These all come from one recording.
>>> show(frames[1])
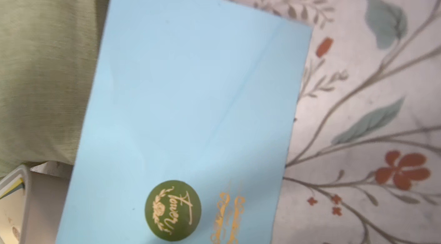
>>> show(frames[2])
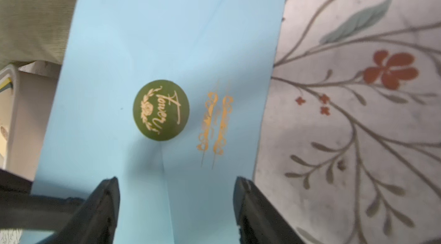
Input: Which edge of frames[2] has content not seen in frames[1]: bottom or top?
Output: bottom
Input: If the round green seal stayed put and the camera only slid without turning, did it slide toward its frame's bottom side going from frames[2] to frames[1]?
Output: no
